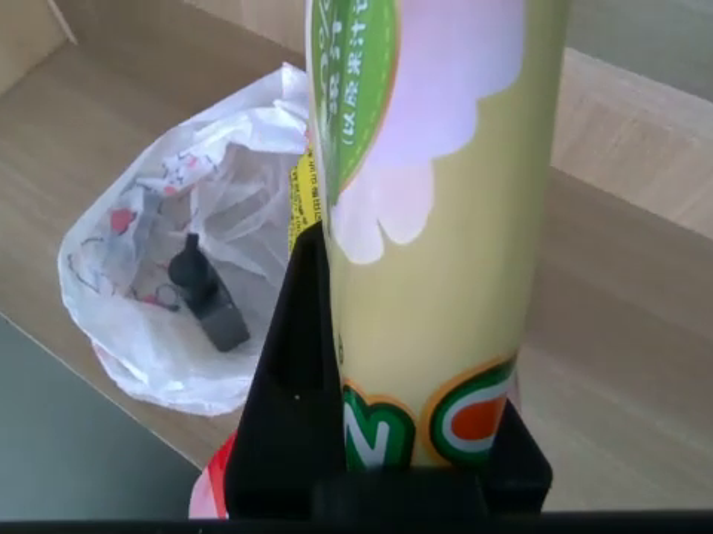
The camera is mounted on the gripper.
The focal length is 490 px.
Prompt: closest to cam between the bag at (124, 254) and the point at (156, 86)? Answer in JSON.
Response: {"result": "bag at (124, 254)"}

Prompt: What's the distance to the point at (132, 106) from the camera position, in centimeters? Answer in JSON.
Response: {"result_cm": 57.1}

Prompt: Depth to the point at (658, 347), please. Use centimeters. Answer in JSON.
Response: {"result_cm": 50.7}

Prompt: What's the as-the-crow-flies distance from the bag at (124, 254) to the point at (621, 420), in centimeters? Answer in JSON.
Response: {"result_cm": 50.8}

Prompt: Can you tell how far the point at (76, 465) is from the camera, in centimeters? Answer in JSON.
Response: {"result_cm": 99.7}

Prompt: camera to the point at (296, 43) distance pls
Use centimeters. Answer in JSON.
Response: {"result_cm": 58.2}

